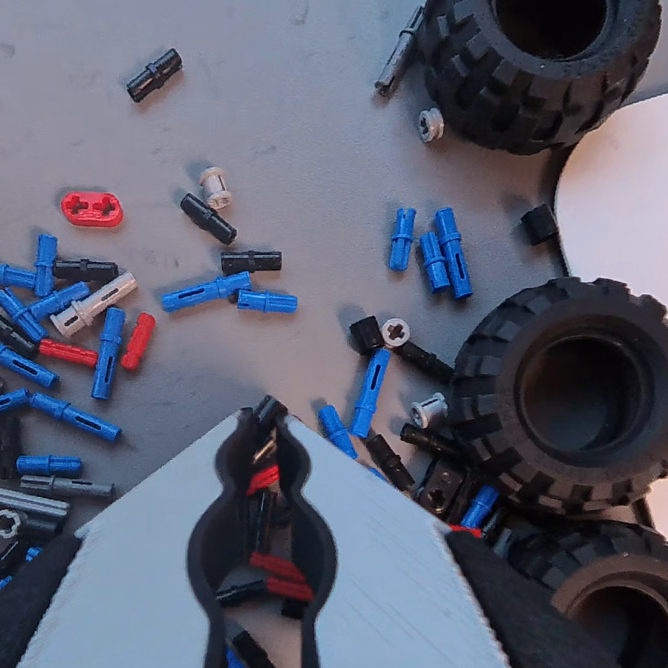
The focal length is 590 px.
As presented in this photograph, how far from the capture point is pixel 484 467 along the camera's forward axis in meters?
0.15

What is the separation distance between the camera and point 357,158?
7.10 inches

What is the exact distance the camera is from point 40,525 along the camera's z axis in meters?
0.14

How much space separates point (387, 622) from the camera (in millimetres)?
74

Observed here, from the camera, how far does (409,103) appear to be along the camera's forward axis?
186mm

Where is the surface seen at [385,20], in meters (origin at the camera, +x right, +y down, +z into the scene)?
(0.011, -0.080, 0.192)

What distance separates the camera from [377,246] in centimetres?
17.4

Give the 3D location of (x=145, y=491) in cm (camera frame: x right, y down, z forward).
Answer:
(-3.4, 2.9, 9.9)

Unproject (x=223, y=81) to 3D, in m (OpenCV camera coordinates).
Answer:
(-0.032, -0.064, 0.181)

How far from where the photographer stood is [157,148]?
17.4cm

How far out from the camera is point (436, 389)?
0.17 m

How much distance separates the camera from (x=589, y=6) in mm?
180
